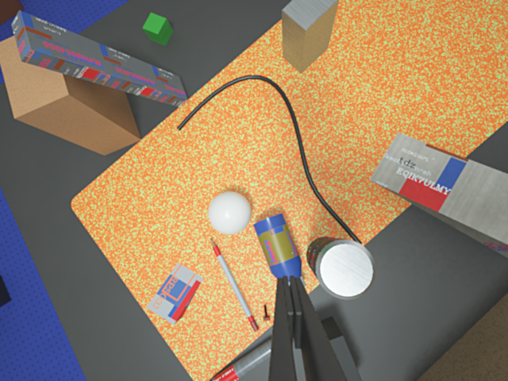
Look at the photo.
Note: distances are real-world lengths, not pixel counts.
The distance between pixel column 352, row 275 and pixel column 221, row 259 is 0.194 m.
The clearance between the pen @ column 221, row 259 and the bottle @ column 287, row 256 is 0.053 m.
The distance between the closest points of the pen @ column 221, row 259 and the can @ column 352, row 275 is 0.098 m.
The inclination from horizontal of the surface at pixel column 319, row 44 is 90°.
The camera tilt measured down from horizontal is 80°.
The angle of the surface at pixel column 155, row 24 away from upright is 90°.
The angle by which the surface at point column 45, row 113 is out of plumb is 0°.
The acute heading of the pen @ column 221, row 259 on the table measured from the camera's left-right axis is 61°.
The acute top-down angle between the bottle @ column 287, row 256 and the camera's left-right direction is 69°.
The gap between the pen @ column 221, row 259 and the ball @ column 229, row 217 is 0.024 m.
